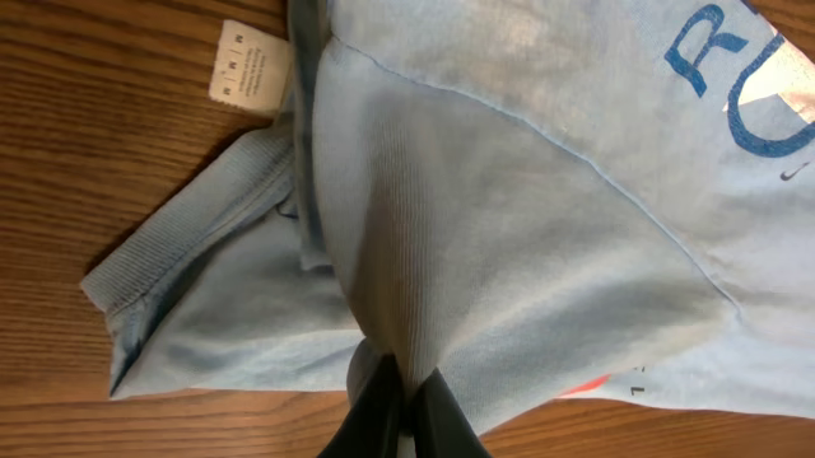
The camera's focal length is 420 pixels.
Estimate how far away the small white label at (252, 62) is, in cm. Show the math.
Physical size ≈ 2.6 cm
Edge pixels: (240, 108), (261, 31)
Size in pixels = √((261 − 240)² + (108 − 31)²) = 80 px
Depth = focal length × physical size / size in pixels = 420 × 2.6 / 80 = 13.7 cm
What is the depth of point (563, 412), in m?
0.273
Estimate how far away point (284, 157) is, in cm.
14.7
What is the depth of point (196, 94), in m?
0.139
